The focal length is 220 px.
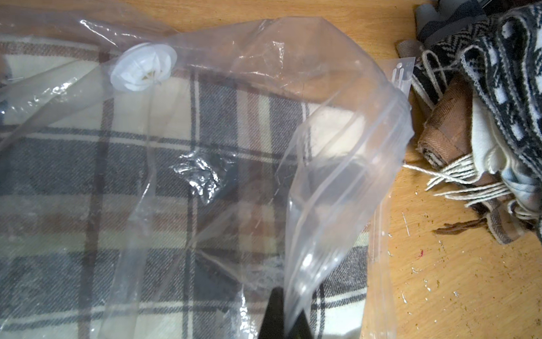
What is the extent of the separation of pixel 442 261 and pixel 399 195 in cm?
10.7

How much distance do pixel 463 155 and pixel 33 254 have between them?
446mm

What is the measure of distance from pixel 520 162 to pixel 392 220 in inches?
6.46

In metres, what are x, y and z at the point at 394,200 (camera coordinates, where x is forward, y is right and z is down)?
(0.314, 0.179, 0.042)

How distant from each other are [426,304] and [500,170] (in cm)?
19.4

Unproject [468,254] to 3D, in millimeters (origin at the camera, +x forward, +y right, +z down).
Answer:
(324, 301, 121)

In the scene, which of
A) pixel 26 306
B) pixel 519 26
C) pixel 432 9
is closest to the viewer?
pixel 26 306

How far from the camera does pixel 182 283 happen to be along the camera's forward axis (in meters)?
0.166

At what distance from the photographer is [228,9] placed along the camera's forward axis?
1.067 ft

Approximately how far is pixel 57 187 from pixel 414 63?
1.526 feet

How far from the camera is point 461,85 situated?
0.295m

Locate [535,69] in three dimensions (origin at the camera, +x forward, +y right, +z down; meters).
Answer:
(0.238, 0.297, -0.105)

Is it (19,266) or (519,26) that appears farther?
(519,26)

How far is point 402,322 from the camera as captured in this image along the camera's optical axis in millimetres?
275

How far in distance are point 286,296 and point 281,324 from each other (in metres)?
0.012

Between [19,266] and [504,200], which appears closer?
[19,266]

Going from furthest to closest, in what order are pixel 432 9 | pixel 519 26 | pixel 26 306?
pixel 432 9, pixel 519 26, pixel 26 306

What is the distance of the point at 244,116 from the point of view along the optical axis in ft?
0.647

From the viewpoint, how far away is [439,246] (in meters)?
0.315

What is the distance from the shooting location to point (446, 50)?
0.314 metres

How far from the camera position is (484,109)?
276 mm

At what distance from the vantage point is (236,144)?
7.39 inches

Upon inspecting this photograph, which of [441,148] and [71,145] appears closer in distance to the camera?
[71,145]
